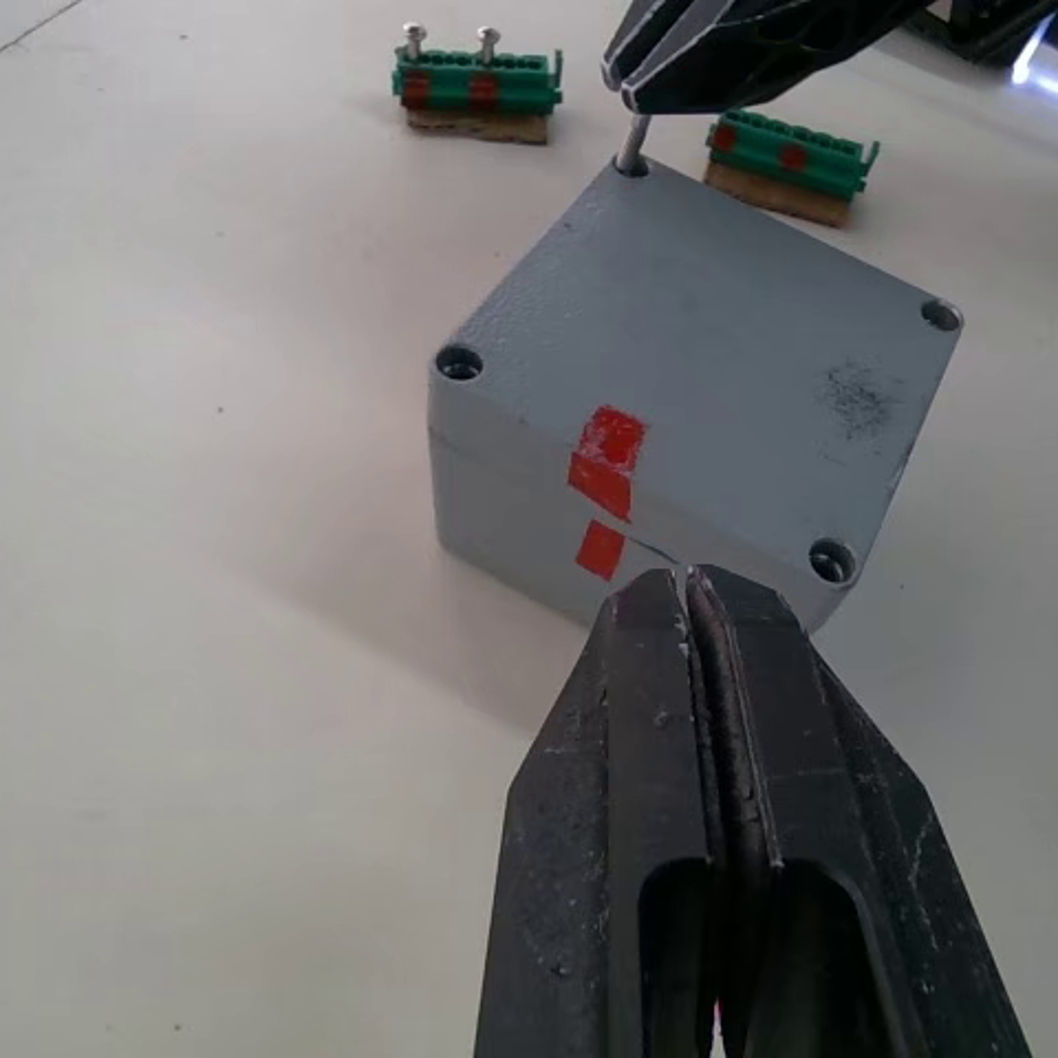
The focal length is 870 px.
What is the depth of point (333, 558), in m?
0.18
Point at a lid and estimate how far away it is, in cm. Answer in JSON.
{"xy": [732, 364], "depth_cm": 15.2}
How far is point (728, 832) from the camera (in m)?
0.06
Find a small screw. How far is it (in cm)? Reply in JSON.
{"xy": [638, 144], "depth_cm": 17.1}
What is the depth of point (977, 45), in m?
0.31
